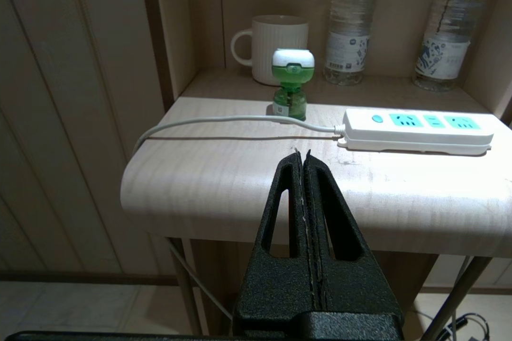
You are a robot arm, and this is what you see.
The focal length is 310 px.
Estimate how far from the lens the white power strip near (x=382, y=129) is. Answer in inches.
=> About 12.2 in
